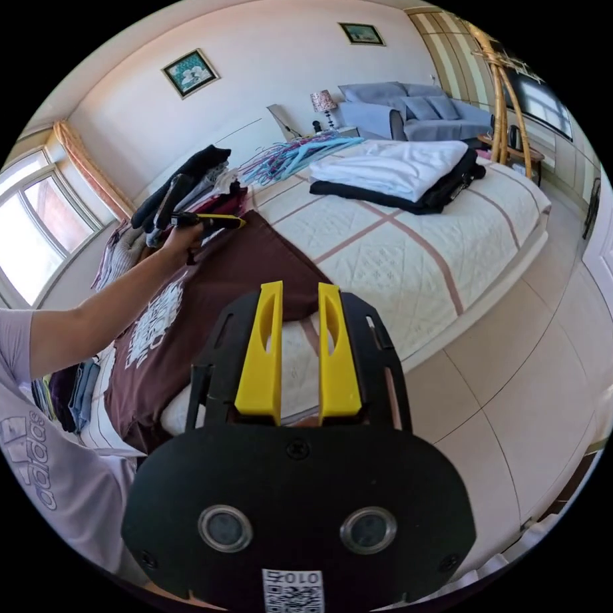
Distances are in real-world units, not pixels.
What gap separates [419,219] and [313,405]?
1.087 ft

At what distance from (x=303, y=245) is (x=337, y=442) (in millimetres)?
309

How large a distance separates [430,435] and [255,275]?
81.6cm

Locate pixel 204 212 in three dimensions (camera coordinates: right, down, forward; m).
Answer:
(-0.334, -0.311, 0.517)

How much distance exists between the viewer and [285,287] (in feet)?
0.896

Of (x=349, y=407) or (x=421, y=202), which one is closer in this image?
(x=349, y=407)

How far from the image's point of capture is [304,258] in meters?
0.293

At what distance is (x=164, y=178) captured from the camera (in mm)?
1517

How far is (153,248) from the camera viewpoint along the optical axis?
0.608 meters

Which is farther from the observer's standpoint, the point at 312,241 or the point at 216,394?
the point at 312,241

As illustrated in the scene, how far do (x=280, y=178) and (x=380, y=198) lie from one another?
0.572m

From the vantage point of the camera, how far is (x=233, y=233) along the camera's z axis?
0.461 metres

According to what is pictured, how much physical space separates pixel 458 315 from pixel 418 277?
91 mm

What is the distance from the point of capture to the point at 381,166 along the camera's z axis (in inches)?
10.89

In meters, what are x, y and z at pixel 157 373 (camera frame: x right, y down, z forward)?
(-0.280, 0.124, 0.271)

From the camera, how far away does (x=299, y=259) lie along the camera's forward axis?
29.6cm

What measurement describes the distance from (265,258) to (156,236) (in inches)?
20.53

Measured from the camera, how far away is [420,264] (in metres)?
0.221

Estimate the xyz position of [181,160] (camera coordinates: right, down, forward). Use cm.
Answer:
(-142.6, -170.8, 147.0)

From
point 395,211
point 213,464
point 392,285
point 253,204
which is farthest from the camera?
point 253,204

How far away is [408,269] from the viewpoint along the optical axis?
0.223 meters

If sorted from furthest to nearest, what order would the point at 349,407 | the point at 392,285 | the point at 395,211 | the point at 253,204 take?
the point at 253,204
the point at 395,211
the point at 392,285
the point at 349,407

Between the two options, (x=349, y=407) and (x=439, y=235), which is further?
(x=439, y=235)
